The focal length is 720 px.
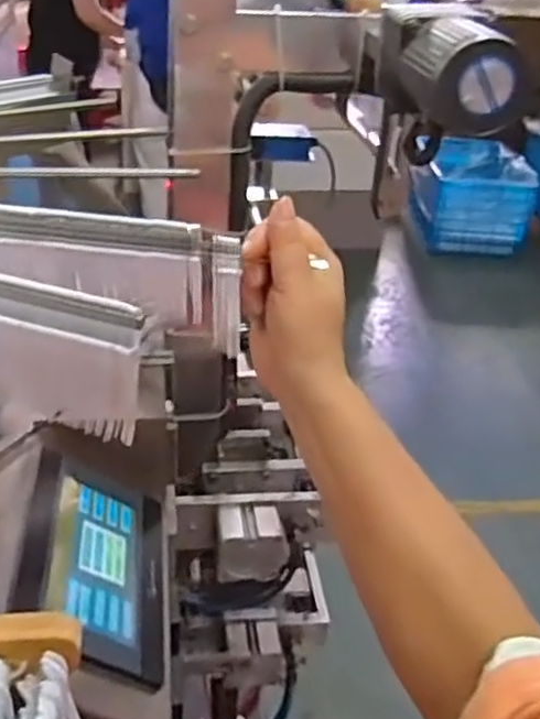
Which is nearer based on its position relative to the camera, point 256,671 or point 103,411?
point 103,411

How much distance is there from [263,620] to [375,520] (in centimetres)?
70.0

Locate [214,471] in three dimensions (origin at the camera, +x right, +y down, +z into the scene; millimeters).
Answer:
(-73, 141, 956)

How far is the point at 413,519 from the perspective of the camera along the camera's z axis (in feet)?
1.375

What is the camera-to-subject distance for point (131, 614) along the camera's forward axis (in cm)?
65.0

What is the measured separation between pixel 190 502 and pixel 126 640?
0.288 metres

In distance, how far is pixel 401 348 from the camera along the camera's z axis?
2.696m

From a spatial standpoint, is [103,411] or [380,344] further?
[380,344]

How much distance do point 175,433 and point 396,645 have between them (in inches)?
15.69

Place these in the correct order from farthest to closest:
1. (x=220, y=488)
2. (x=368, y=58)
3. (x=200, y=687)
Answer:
(x=200, y=687) → (x=220, y=488) → (x=368, y=58)

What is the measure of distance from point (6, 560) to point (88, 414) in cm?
29.9

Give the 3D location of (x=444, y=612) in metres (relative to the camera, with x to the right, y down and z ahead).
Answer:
(0.090, 0.130, 0.406)

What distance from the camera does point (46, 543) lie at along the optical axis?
25.03 inches

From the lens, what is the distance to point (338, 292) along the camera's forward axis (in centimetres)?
43.7

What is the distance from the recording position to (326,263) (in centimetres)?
44.3

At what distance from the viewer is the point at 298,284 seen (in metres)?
0.425

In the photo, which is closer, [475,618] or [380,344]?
[475,618]

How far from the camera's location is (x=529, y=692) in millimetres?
372

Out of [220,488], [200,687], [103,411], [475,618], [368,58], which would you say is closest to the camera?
[103,411]

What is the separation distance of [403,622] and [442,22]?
38.6 cm

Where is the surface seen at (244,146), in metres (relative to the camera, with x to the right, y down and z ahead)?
(-0.023, -0.186, 0.612)

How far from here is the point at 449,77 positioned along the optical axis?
1.485 ft

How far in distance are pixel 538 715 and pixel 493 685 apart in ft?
0.086
